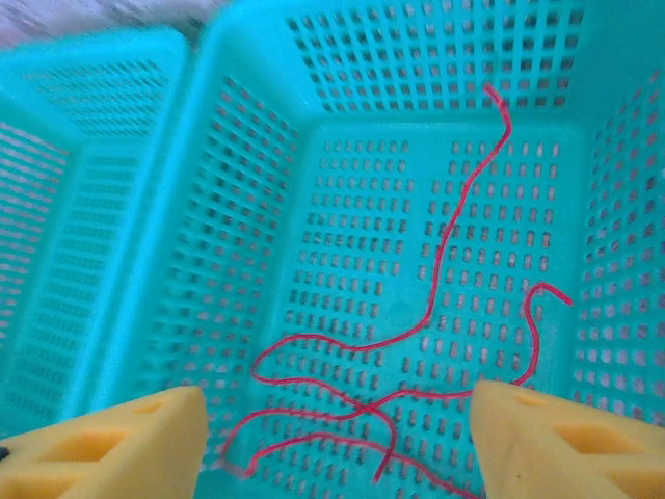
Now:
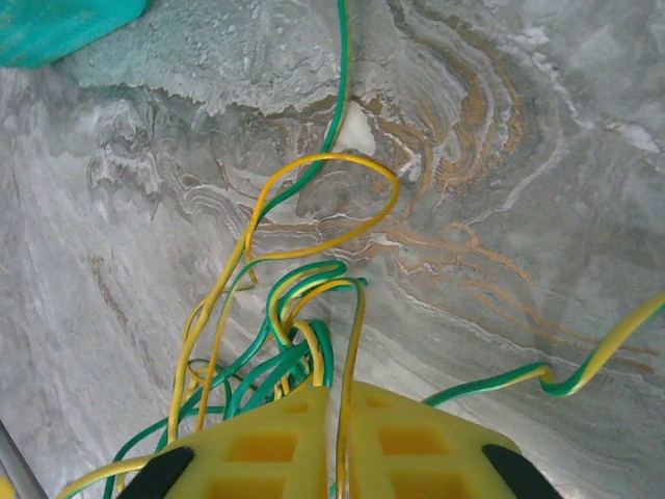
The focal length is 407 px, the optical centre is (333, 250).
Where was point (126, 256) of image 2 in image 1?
out of view
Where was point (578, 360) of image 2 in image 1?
out of view
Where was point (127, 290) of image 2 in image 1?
out of view
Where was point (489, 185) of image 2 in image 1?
out of view
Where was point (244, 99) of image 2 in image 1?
out of view
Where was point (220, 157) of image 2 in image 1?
out of view
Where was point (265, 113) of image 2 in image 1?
out of view
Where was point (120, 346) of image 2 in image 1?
out of view
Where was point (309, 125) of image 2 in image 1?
out of view
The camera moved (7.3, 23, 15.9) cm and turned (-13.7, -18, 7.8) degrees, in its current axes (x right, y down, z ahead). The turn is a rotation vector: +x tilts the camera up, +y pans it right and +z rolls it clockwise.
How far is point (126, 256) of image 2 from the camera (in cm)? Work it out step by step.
Match in image 1: out of view, so can't triangulate
Estimated depth ≈ 23.8 cm
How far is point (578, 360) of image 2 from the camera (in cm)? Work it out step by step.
Match in image 1: out of view, so can't triangulate
Estimated depth ≈ 9.0 cm
